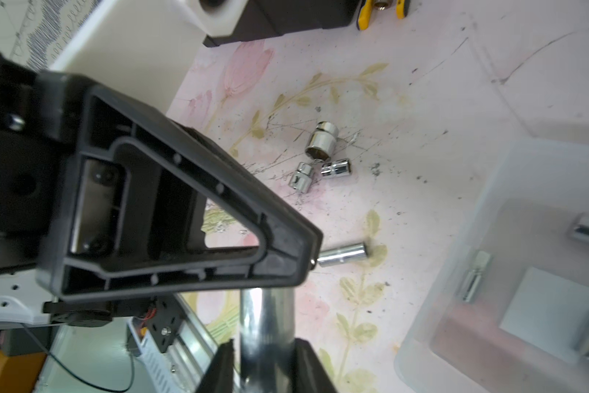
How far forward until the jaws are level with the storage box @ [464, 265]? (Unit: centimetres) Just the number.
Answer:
9.5
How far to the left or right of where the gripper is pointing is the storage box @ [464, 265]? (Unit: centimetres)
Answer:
right by 15.9
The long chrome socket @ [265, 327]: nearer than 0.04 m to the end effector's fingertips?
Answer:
Yes
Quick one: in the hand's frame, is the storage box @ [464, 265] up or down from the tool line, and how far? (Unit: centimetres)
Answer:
down by 3.2
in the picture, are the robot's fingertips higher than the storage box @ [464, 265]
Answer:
No
